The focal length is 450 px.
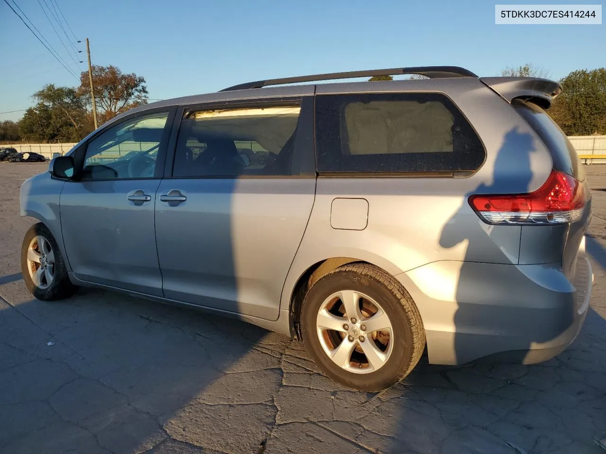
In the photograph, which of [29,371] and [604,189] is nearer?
[29,371]

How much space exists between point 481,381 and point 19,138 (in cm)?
8364

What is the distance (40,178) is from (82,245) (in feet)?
3.06

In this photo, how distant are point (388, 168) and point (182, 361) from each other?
76.3 inches

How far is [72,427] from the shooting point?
243cm

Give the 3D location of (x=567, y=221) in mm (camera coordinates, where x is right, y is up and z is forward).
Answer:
(1342, 30, 2305)

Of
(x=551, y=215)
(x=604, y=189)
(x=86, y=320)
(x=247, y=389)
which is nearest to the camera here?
(x=551, y=215)

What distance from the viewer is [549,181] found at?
2.27m

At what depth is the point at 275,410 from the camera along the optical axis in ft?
8.49

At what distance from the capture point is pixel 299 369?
10.1 ft

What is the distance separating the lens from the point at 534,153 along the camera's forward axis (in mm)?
2312

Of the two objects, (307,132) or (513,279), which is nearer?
(513,279)

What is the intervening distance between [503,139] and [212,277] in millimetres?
2057

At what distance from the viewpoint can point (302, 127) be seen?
2.95 meters

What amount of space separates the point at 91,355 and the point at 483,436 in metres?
2.60

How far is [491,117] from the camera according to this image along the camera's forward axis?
2416 millimetres

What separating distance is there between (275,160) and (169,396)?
162cm

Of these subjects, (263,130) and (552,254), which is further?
(263,130)

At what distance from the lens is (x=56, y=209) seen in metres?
4.05

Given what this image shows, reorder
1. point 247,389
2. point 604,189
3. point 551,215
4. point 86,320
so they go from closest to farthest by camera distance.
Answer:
1. point 551,215
2. point 247,389
3. point 86,320
4. point 604,189

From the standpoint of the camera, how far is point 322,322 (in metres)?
2.78

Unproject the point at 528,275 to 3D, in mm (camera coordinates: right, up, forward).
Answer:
(1119, -241, 2256)

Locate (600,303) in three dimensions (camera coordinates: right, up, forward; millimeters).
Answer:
(2754, -708, 4211)
